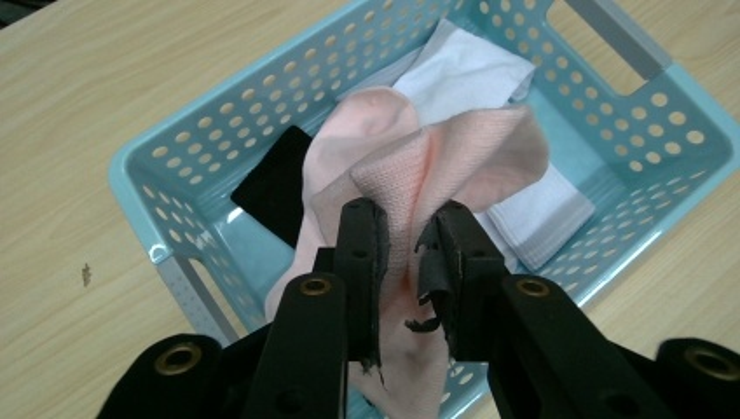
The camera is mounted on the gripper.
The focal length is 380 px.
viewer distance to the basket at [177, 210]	232 mm
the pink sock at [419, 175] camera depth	116 mm
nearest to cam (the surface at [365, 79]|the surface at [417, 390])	the surface at [417, 390]
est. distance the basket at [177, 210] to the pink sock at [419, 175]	177 mm
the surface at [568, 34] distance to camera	322 mm
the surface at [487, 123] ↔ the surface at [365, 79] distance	206 mm
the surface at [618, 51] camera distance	236 mm
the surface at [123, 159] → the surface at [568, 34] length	348 mm
